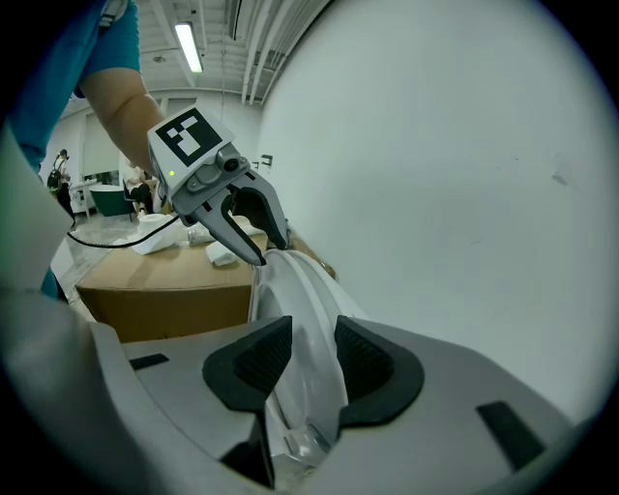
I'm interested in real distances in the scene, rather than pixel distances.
How much is the distance from the point at x=248, y=198 to the point at x=295, y=133? Round it. Say it as you would aloud.
eighty-eight centimetres

Camera-to-point at x=295, y=133 range? Round it. Say it as you would aloud.
seventy-eight centimetres

What distance separates the point at x=329, y=120 from the point at x=321, y=175? Round it. Say it as you would aloud.
twenty-three centimetres

what is the distance from camera to the point at x=321, y=175 minus the distance to the point at x=394, y=157
Round it. Say it as you would aloud.
twenty-six centimetres

